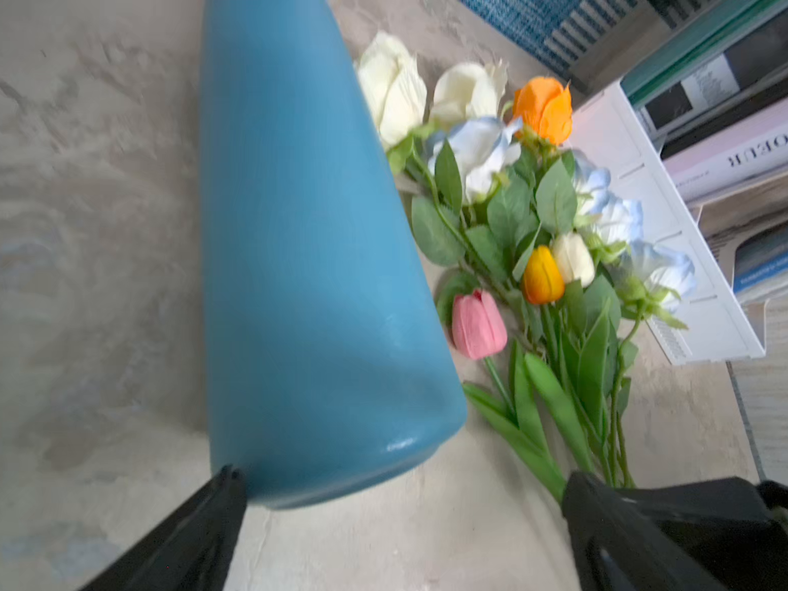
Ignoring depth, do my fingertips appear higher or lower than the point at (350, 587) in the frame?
The fingertips are higher in the frame.
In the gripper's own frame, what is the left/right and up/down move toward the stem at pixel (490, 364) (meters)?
The alignment correction needed for the stem at pixel (490, 364) in gripper coordinates is 0.059 m right and 0.065 m down.
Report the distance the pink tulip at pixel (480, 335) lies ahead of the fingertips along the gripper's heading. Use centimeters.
13.0 cm along the approach axis.
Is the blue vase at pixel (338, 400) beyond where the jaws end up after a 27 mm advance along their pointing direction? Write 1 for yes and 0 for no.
0
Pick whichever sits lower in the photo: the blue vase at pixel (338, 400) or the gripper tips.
The gripper tips are lower in the photo.
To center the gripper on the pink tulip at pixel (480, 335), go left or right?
Right, that's it.
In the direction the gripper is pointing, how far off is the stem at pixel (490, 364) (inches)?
The stem at pixel (490, 364) is 5.4 in ahead.
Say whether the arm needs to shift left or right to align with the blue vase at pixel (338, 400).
Left, as far as I can tell.
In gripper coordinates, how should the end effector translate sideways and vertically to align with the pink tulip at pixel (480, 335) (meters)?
Move the gripper 0.048 m right and 0.037 m down.
